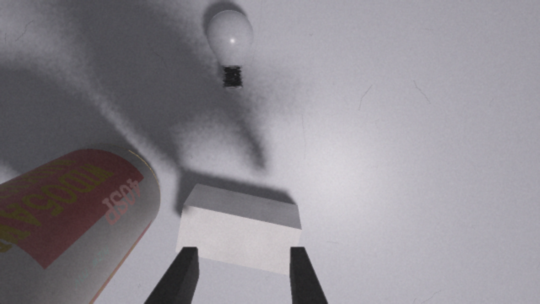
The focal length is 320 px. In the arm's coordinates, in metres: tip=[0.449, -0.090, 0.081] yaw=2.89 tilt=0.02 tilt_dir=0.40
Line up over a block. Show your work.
Block: pixel (240, 228)
Going straight down, the gripper lands at: (249, 222)
Error right in the picture ≈ -0.005 m
Error up in the picture ≈ -0.004 m
Picture right, in the arm's axes = (cos(yaw), sin(yaw)) = (cos(2.89), sin(2.89)) = (-0.969, 0.249)
Picture up, in the arm's axes = (-sin(yaw), cos(yaw)) = (-0.249, -0.969)
Move = error right × picture right + error up × picture up = -0.005 × (-0.969, 0.249) + (-0.004) × (-0.249, -0.969) = (0.006, 0.003) m
Target = tip + move = (0.449, -0.090) + (0.006, 0.003) = (0.455, -0.087) m
Distance to move = √(0.006² + 0.003²) = 0.007 m
Lined up already (within 0.02 m)? 0.007 < 0.02, so yes
